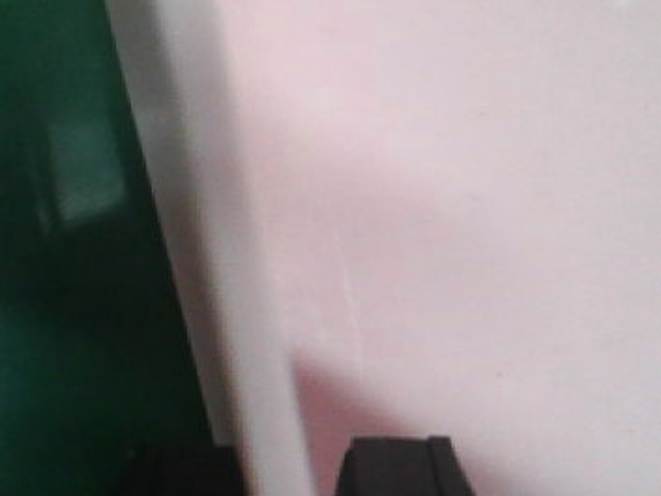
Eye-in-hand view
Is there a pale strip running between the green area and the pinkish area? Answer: Yes, there is
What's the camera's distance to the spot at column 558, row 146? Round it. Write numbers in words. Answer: nineteen centimetres
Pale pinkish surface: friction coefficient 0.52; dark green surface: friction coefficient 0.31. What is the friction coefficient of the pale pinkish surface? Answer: 0.52
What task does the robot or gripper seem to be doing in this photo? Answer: Unclear; no object is being handled
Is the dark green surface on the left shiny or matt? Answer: The dark green surface is shiny, with a pale reflection on it.
